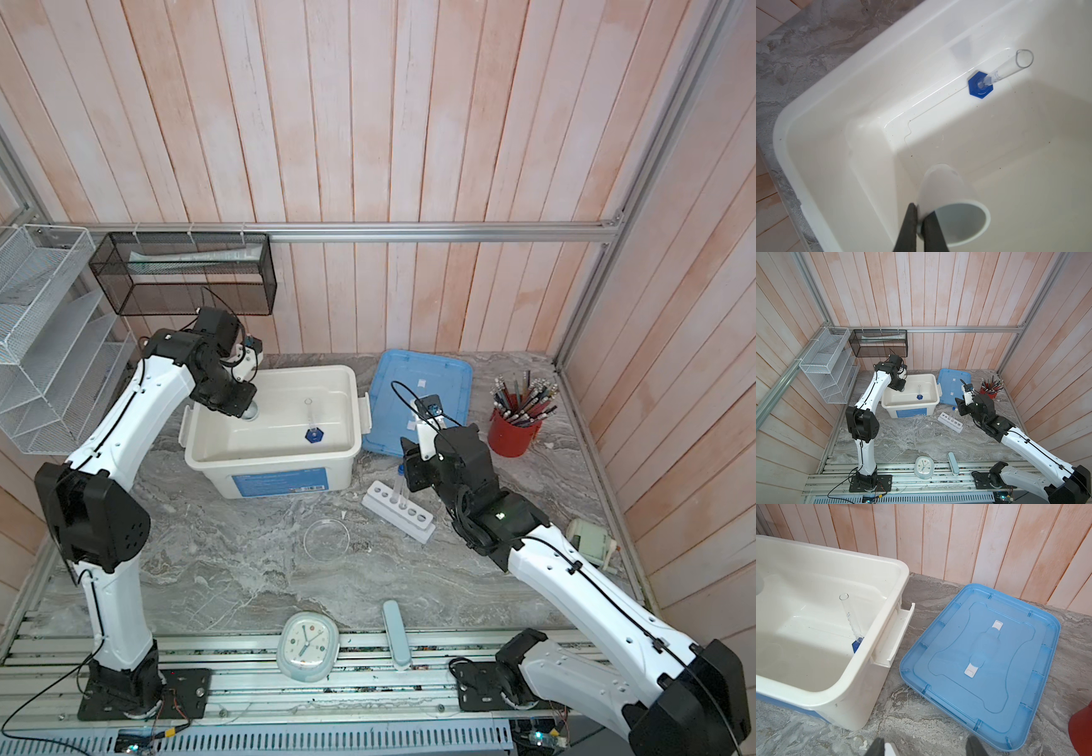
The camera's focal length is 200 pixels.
From where the picture was taken, the point at (922,717) is about thirty-four centimetres away.
Of the point at (853,645) and the point at (905,621), the shallower in depth is the point at (905,621).
Of the point at (924,664) and the point at (948,569), the one in front from the camera's view is the point at (924,664).
The z-distance from the camera to the point at (1003,528) is forty-five centimetres.
The depth of the point at (900,592) is twenty-seven centimetres.
The segment joining the point at (853,645) and the point at (924,664) has a length of fifteen centimetres.
